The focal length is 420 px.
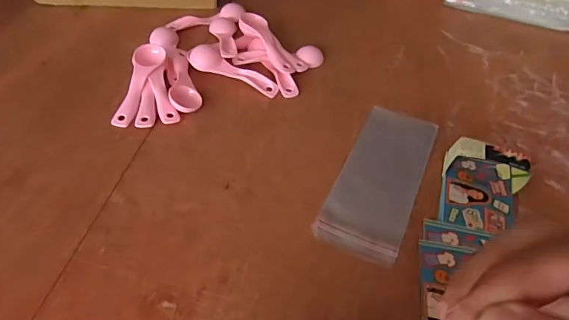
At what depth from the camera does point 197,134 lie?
0.436 metres

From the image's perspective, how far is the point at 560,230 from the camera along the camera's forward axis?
0.484 ft

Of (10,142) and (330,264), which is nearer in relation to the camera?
(330,264)

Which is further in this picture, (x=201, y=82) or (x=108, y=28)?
(x=108, y=28)

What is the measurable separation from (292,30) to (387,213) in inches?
12.04

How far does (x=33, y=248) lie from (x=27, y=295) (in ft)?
0.140

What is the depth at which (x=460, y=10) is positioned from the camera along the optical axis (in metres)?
0.638

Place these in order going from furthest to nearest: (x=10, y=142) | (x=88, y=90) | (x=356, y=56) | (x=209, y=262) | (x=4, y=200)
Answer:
(x=356, y=56), (x=88, y=90), (x=10, y=142), (x=4, y=200), (x=209, y=262)

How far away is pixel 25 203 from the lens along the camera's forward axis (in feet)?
1.199

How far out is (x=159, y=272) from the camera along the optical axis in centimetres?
32.6

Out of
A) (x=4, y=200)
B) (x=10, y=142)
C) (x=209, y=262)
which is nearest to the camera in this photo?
(x=209, y=262)

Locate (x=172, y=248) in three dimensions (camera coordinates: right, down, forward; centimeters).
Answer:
(-9.2, 7.3, 34.1)

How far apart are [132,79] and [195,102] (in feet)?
0.252

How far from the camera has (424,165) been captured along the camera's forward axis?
0.421 m

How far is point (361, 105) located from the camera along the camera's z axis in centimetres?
47.8

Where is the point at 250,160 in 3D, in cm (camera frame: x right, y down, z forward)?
(-3.3, 0.1, 41.3)

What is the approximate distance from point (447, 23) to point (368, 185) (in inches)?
13.23

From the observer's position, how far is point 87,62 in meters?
0.525

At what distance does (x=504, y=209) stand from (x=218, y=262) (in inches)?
10.12

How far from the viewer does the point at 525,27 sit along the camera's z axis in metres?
0.617

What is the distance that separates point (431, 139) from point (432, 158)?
2.7 cm

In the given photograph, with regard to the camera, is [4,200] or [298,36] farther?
[298,36]

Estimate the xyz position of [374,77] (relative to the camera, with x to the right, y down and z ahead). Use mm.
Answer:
(108, -99, 515)
